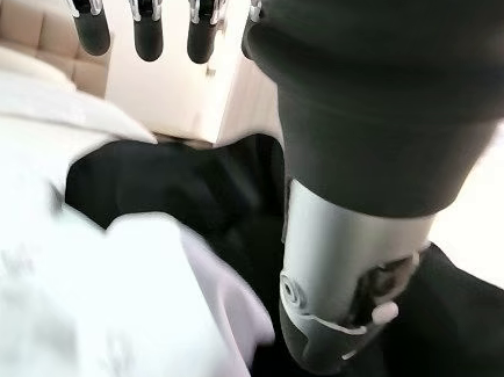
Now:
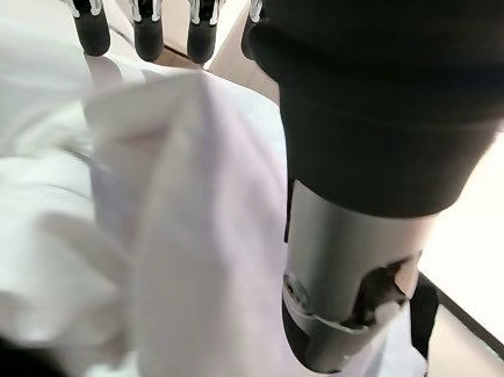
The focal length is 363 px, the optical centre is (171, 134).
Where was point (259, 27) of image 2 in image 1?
on the gripper
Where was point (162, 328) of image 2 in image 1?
out of view
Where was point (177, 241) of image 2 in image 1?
out of view
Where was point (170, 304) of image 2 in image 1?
out of view
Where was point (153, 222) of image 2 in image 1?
out of view
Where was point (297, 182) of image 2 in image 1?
on the gripper
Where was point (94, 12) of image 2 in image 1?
on the gripper
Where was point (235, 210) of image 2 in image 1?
out of view
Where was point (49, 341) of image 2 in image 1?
out of view
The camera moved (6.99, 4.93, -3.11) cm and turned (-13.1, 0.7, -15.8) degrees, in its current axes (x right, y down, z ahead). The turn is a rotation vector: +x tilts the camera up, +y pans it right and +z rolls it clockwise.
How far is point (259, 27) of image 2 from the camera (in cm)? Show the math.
In image 1: it moves with the camera, so can't triangulate
Depth by eye ≈ 6.3 cm
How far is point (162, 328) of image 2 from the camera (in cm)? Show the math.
In image 1: out of view, so can't triangulate
Depth by eye ≈ 11.9 cm
